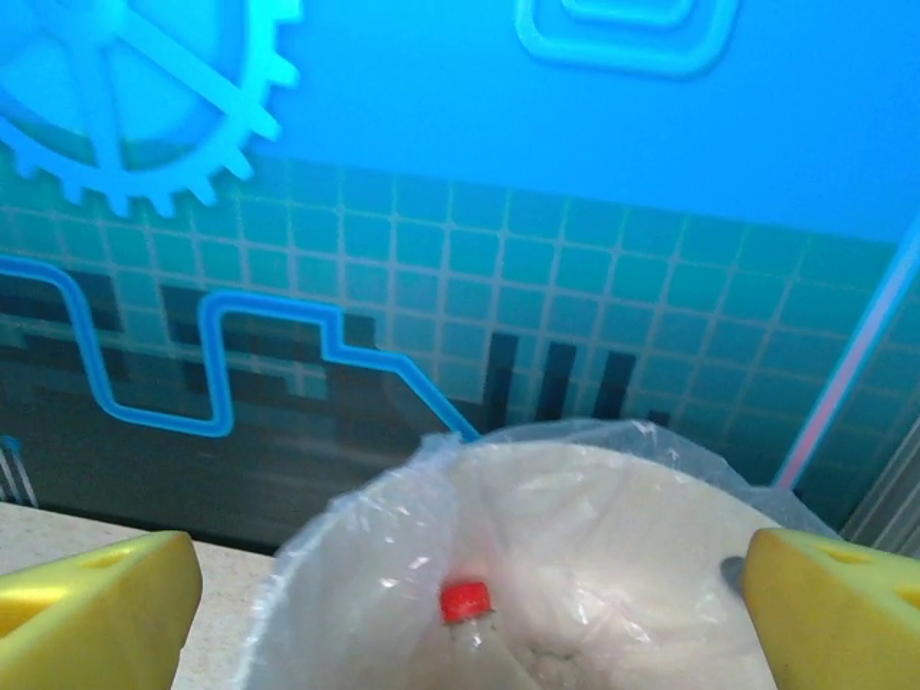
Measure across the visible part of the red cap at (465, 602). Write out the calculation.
Actual size ≈ 2.2 cm
Edge pixels: (460, 582), (469, 618)
Size in pixels = sqrt((469 - 460)^2 + (618 - 582)^2) = 37 px
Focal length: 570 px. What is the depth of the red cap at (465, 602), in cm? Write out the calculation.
Depth = focal length * actual size / size in pixels = 570 * 2.2 / 37 = 33.9 cm
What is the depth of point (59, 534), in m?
0.57
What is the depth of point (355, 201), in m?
0.38
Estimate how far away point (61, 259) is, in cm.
43.8
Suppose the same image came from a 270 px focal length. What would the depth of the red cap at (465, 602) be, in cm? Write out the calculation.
Depth = focal length * actual size / size in pixels = 270 * 2.2 / 37 = 16.1 cm
